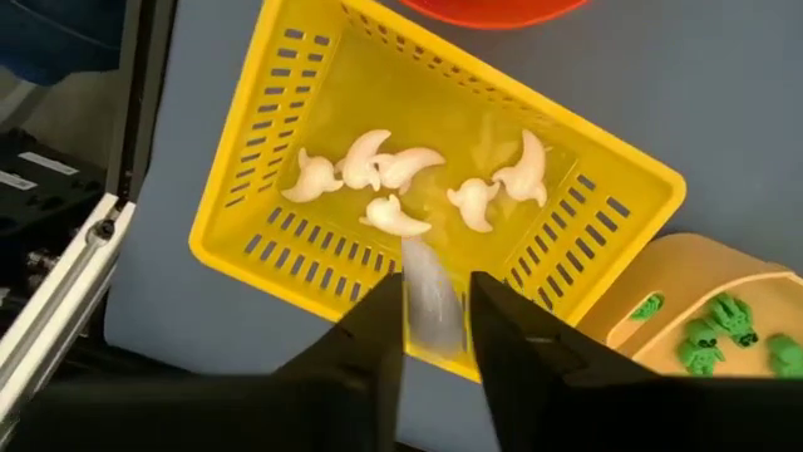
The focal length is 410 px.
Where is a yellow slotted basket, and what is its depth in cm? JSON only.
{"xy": [271, 138], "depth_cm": 16.7}
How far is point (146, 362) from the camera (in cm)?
25.4
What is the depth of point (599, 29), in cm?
16.9
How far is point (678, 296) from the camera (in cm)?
16.2
